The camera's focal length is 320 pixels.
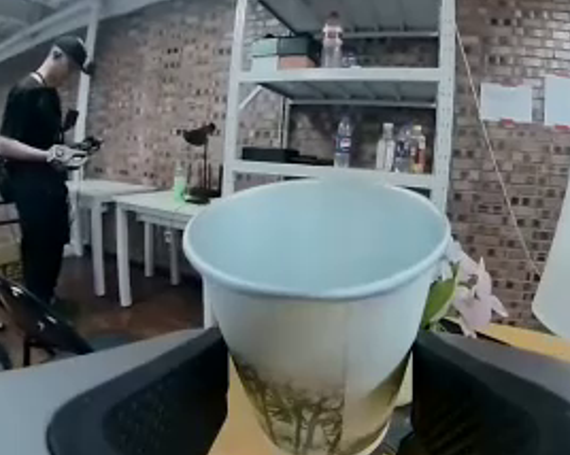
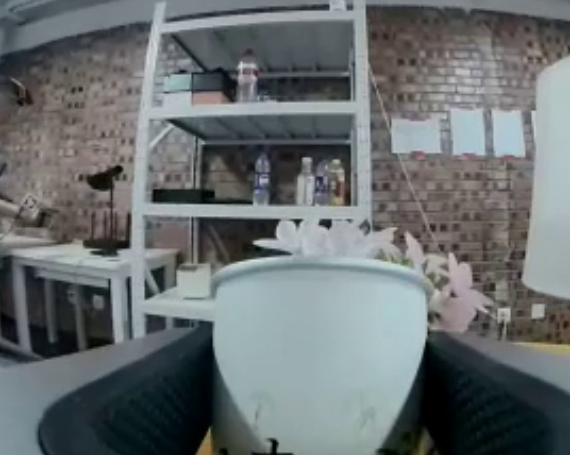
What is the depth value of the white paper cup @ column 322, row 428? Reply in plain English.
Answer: Roughly 0.07 meters.
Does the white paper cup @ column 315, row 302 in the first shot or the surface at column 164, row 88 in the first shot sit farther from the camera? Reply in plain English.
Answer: The farther one is the surface at column 164, row 88 in the first shot.
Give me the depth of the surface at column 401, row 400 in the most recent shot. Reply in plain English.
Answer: 0.07 meters or so.
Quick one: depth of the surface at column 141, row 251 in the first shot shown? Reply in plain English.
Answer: Roughly 2.73 meters from the viewpoint.
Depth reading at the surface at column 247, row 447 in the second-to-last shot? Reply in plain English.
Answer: Somewhere near 0.33 meters.
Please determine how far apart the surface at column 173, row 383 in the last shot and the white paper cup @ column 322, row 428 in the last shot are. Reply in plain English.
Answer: That's roughly 0.04 meters.
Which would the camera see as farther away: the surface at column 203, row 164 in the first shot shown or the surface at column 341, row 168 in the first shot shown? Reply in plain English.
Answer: The surface at column 203, row 164 in the first shot shown is the farther one.
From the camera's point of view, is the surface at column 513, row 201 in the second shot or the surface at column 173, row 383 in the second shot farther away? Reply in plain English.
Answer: The surface at column 513, row 201 in the second shot, I'd say.
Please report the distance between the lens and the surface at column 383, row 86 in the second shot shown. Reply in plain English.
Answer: Estimated at 1.71 meters.
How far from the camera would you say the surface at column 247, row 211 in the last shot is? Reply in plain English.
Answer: Roughly 1.24 meters from the viewpoint.
